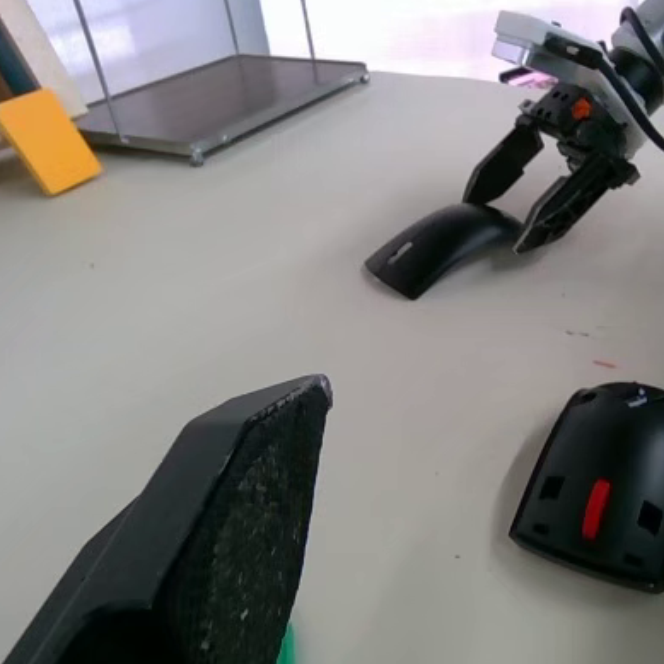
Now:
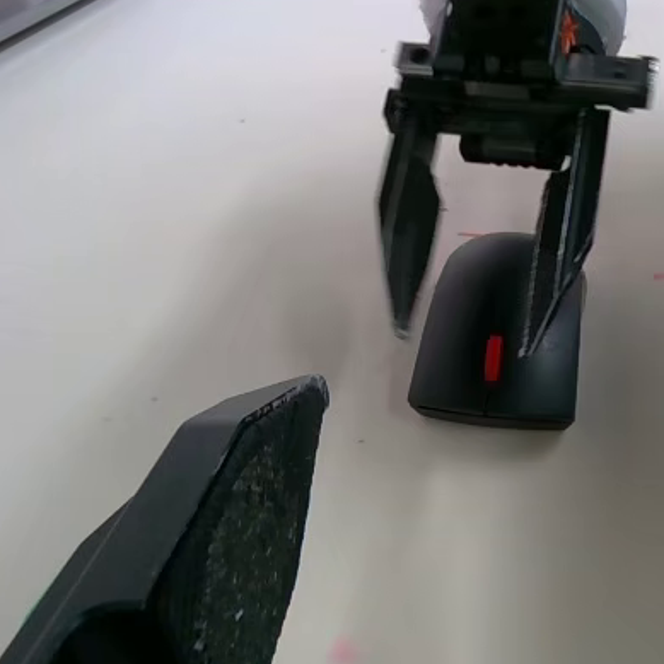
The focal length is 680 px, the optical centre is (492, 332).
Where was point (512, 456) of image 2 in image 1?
[599, 611]
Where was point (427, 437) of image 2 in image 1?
[520, 572]
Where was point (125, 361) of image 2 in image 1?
hidden
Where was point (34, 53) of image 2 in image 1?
[270, 143]
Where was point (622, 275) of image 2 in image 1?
out of view
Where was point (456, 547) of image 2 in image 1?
out of view
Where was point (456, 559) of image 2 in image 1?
out of view
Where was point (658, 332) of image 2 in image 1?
out of view
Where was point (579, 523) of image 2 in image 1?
out of view
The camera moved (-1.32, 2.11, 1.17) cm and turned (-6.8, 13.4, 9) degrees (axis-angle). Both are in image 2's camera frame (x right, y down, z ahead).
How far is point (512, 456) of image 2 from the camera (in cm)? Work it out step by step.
Match in image 1: (599, 611)
Lens distortion: small
Without the rotation = (599, 611) rotated by (6.8, -13.4, -9) degrees = (472, 511)
Shift in y = 511 − 456 = 55 px
Pixels from centre = 511 − 332 = 179 px
Depth = (focal length × move down − pixels from centre × move ahead) ÷ shift = (680 × 2.11 − 179 × 1.17) ÷ 55 = (1434.8 − 209.43) ÷ 55 = 1225.37 ÷ 55 = 22.3 cm
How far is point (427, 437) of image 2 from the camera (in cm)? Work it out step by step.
Match in image 1: (520, 572)
Lens distortion: small
Without the rotation = (520, 572) rotated by (6.8, -13.4, -9) degrees = (392, 492)
Shift in y = 492 − 437 = 55 px
Pixels from centre = 492 − 332 = 160 px
Depth = (focal length × move down − pixels from centre × move ahead) ÷ shift = (680 × 2.11 − 160 × 1.17) ÷ 55 = (1434.8 − 187.2) ÷ 55 = 1247.6 ÷ 55 = 22.7 cm
